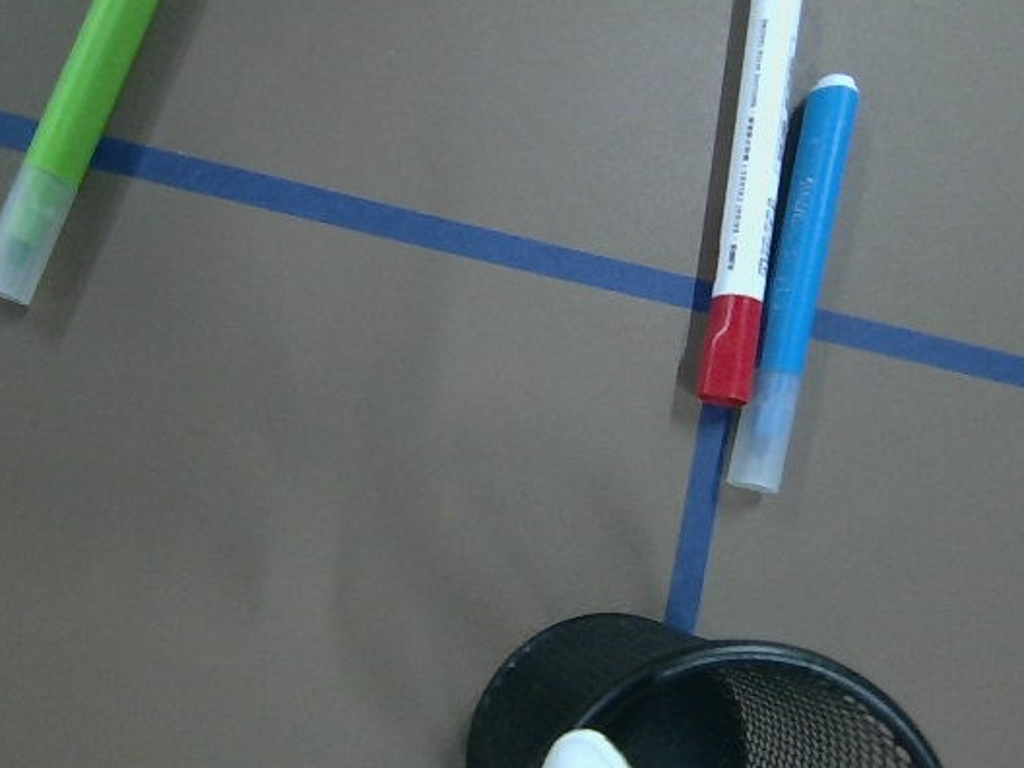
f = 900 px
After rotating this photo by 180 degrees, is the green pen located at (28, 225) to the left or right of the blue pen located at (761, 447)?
right
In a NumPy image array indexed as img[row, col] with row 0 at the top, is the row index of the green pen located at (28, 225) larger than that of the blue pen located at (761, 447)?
no
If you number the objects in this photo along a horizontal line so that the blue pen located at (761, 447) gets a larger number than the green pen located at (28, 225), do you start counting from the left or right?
left
